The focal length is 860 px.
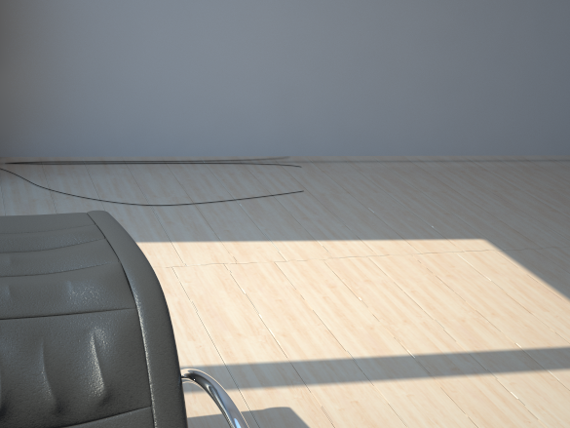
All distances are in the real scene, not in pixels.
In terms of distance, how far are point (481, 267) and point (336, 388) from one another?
60.1 inches

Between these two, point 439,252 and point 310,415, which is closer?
point 310,415

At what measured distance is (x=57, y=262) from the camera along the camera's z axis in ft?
7.41

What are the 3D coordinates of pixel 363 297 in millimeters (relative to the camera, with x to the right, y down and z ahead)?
(357, 379, 3879)

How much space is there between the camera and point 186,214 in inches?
184

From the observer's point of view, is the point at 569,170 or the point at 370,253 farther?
the point at 569,170

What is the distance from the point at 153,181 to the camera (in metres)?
5.13

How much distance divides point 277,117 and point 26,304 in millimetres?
3728

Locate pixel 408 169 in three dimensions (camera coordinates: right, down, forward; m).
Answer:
(0.85, -0.31, 5.92)

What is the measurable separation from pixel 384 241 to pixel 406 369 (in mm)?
1355

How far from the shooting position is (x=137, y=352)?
2021mm

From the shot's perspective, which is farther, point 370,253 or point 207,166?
point 207,166

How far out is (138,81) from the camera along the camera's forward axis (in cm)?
528

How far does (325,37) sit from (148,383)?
12.9 ft

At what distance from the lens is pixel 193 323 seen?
3.49 m

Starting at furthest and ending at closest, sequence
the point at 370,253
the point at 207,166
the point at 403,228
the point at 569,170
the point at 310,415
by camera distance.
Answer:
1. the point at 569,170
2. the point at 207,166
3. the point at 403,228
4. the point at 370,253
5. the point at 310,415

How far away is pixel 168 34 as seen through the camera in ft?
17.2

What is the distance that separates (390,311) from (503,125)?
294cm

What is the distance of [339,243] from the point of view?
14.7 ft

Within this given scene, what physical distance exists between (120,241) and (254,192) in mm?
2778

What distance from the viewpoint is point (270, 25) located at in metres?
5.43

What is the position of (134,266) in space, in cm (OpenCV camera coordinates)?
(-39, 14, 223)

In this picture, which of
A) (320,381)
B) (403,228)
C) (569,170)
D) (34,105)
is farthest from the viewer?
(569,170)
